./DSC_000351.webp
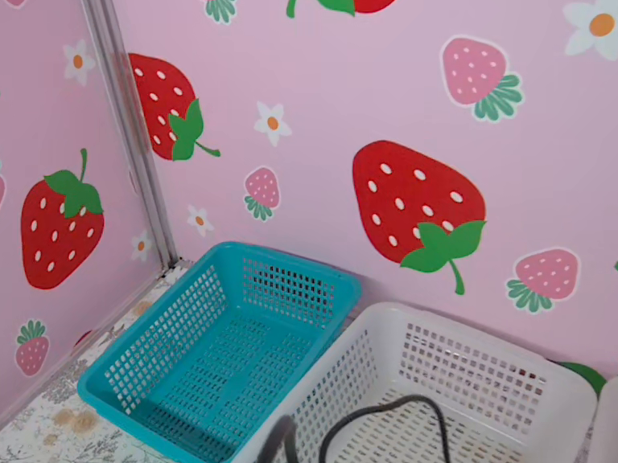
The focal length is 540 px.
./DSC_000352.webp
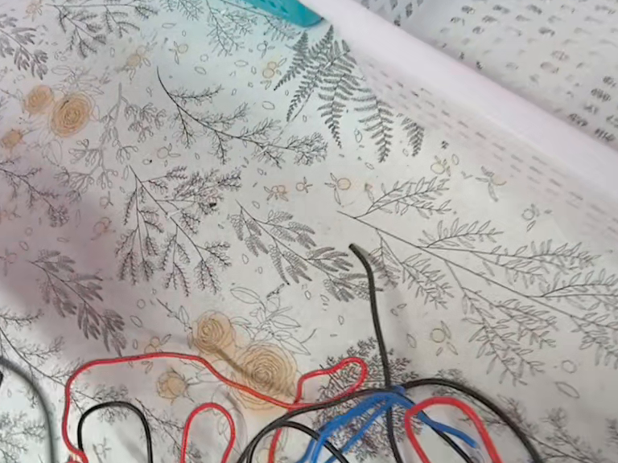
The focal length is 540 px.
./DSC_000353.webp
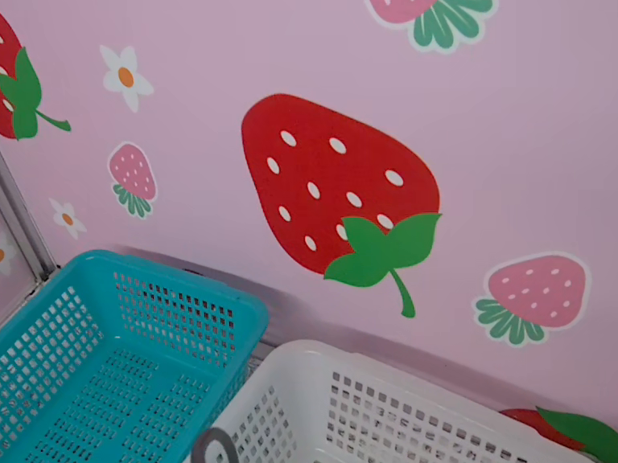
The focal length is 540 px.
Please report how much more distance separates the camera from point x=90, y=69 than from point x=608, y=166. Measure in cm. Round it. Along the optical axis, point x=90, y=69 is offset behind point x=608, y=166 by 15 centimeters.
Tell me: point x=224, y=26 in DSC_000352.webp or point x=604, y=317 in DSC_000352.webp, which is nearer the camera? Point x=224, y=26 in DSC_000352.webp and point x=604, y=317 in DSC_000352.webp differ in depth, and the closer of them is point x=604, y=317 in DSC_000352.webp.
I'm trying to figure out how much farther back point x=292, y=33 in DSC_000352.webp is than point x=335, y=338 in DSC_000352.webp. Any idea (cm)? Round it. Seen from the camera, point x=292, y=33 in DSC_000352.webp lies further off than point x=335, y=338 in DSC_000352.webp by about 10 centimeters.
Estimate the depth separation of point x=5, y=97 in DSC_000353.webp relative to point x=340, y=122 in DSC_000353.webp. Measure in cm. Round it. How much farther point x=5, y=97 in DSC_000353.webp is than point x=340, y=122 in DSC_000353.webp from the camera: 16 centimeters.
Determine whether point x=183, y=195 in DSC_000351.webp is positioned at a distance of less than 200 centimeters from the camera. Yes.
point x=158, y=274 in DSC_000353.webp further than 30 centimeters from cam Yes.
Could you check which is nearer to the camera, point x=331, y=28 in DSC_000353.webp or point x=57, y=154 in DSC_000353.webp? Weighing point x=331, y=28 in DSC_000353.webp against point x=57, y=154 in DSC_000353.webp for camera distance, the nearer is point x=331, y=28 in DSC_000353.webp.
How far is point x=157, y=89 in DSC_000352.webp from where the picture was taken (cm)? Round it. The camera sees point x=157, y=89 in DSC_000352.webp at a depth of 42 centimeters.
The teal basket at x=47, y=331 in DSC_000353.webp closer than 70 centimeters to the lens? Yes.
